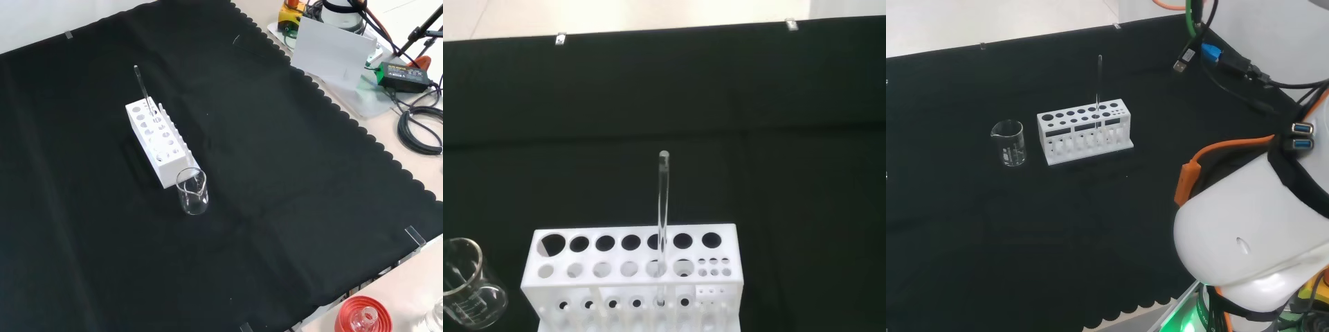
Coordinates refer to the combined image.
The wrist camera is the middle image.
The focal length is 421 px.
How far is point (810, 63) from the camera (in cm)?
82.4
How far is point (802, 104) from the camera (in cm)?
74.2
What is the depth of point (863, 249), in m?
0.545
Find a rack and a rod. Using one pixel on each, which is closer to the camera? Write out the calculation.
Rack: pixel (634, 273), depth ≈ 44.7 cm
Rod: pixel (663, 207), depth ≈ 37.6 cm
Depths: 37.6 < 44.7
Closer to the camera: rod
